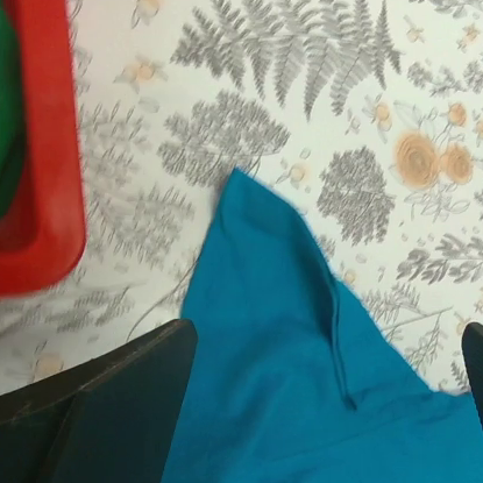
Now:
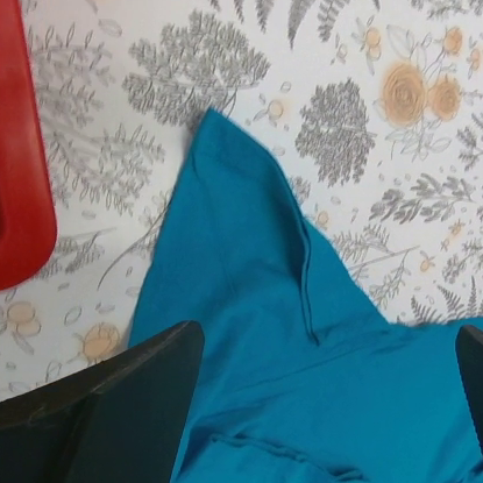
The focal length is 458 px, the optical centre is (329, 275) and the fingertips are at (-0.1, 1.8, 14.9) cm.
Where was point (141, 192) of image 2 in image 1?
[171, 247]
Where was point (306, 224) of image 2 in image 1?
[333, 276]
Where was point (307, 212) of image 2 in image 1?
[334, 270]
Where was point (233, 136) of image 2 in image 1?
[258, 193]
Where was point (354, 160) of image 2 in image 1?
[376, 220]
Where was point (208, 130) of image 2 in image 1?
[234, 189]
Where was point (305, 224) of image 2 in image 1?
[332, 275]
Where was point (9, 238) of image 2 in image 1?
[40, 246]
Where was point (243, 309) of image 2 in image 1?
[273, 366]
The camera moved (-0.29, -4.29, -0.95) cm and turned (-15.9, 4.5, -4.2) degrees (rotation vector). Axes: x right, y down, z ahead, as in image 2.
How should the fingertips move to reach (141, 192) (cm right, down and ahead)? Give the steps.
Same point in image 1: (171, 247)
Lens distortion: small
Corrected for the turn = (171, 247) rotated by (15.9, -4.5, 4.2) degrees = (126, 96)
Shift in y = 96 - 192 = -96 px
Pixels from centre = 96 - 275 = -179 px
Depth = (focal length × move down - pixels from centre × move ahead) / shift = (458 × (-4.29) - (-179) × (-0.95)) / (-96) = (-1964.82 - 170.05) / (-96) = -2134.87 / (-96) = 22.2 cm
Right of the camera = (x - centre x) × depth / focal length = (141 - 329) × 22.2 / 458 = -9.1 cm
Down from the camera = (y - centre y) × depth / focal length = (192 - 275) × 22.2 / 458 = -4.0 cm
Offset = (right, down, depth) - fingertips = (-9.1, -4.0, 22.2) - (-0.1, 1.8, 14.9) = (-9.0, -5.8, 7.3) cm
If I closed now, would that point be between the fingertips? no
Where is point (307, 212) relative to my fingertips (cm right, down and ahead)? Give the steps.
Same point in image 1: (334, 270)
Lens distortion: small
Corrected for the turn = (334, 270) rotated by (15.9, -4.5, 4.2) degrees = (302, 138)
Shift in y = 138 - 212 = -74 px
Pixels from centre = 138 - 275 = -137 px
Depth = (focal length × move down - pixels from centre × move ahead) / shift = (458 × (-4.29) - (-137) × (-0.95)) / (-74) = (-1964.82 - 130.15) / (-74) = -2094.97 / (-74) = 28.3 cm
Right of the camera = (x - centre x) × depth / focal length = (307 - 329) × 28.3 / 458 = -1.4 cm
Down from the camera = (y - centre y) × depth / focal length = (212 - 275) × 28.3 / 458 = -3.9 cm
Offset = (right, down, depth) - fingertips = (-1.4, -3.9, 28.3) - (-0.1, 1.8, 14.9) = (-1.3, -5.7, 13.4) cm
If I closed now, would that point be between the fingertips? no
